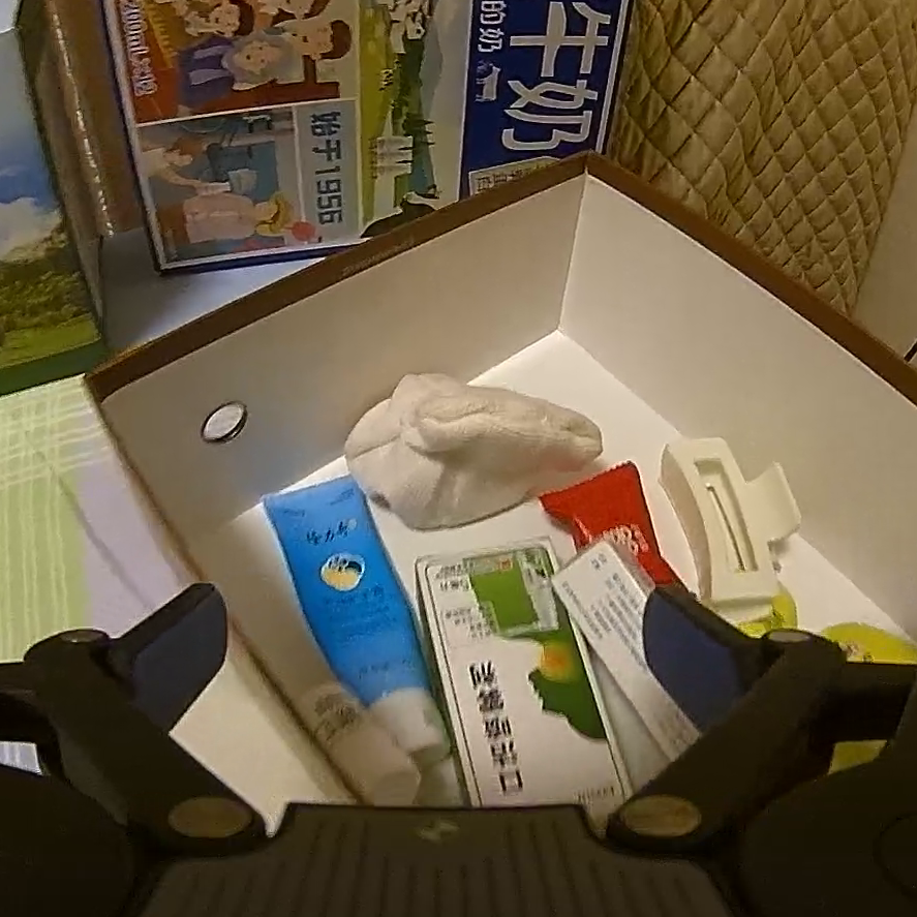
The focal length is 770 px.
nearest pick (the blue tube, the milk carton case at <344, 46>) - the blue tube
